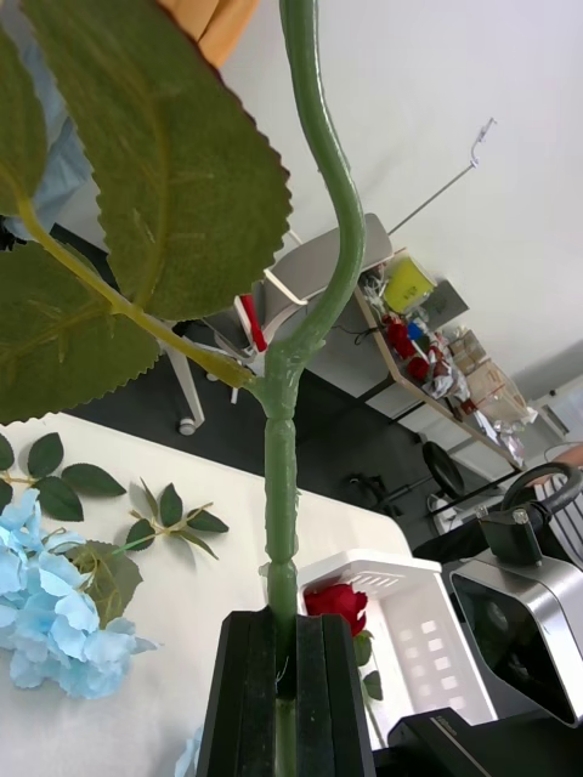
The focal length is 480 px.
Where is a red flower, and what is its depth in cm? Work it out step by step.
Pixel: (343, 600)
Edge pixels: (315, 592), (364, 617)
Size in pixels = √((364 - 315)² + (617 - 592)²) = 55 px
Actual size ≈ 6.7 cm
Distance = focal length × actual size / size in pixels = 480 × 6.7 / 55 = 58.5 cm
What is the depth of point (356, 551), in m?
0.595
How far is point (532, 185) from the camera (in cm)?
223.6
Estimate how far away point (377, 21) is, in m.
1.605
